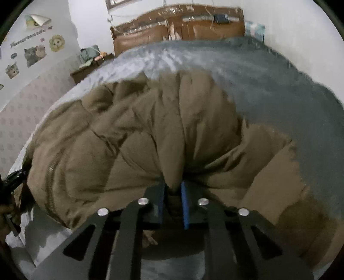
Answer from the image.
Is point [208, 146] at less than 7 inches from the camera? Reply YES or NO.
YES.
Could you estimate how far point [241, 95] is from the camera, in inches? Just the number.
12.8
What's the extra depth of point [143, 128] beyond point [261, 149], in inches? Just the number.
1.3
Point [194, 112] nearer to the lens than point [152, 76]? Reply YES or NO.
YES.
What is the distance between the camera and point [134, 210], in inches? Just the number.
2.6
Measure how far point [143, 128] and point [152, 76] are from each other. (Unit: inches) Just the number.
18.2
